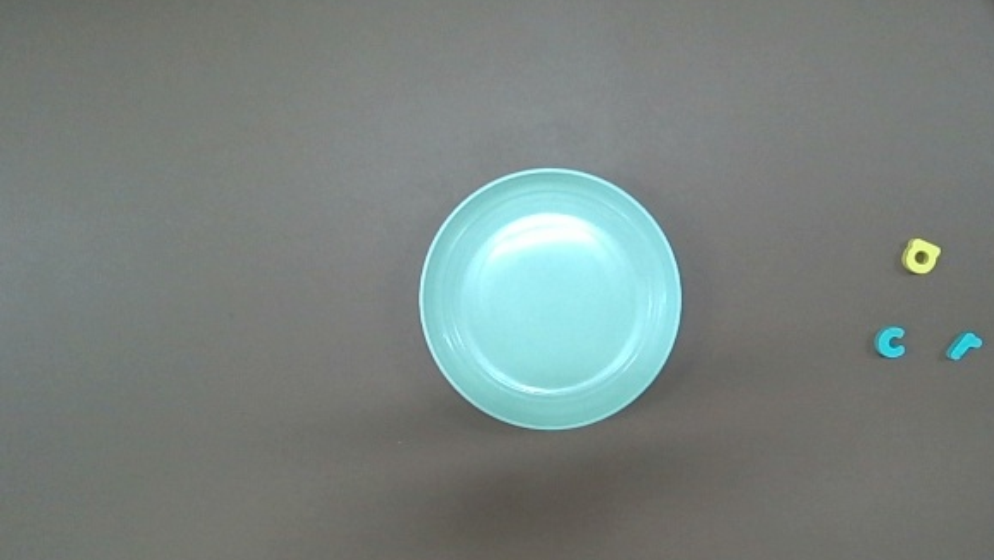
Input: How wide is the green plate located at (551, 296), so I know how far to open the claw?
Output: About 19.5 cm.
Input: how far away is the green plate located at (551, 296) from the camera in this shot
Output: 51.7 cm, roughly.
